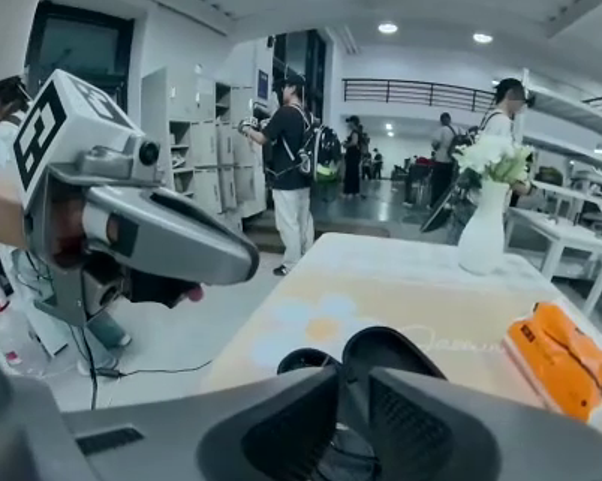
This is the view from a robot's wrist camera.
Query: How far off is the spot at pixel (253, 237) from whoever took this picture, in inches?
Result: 101.7
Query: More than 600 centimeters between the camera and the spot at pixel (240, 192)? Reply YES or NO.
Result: NO
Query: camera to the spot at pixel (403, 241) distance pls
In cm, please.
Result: 58.3
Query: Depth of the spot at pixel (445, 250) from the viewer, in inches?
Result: 20.2
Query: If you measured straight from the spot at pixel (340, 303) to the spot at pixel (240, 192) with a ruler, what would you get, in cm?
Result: 245.2
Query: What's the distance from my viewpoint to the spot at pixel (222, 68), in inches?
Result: 102.8
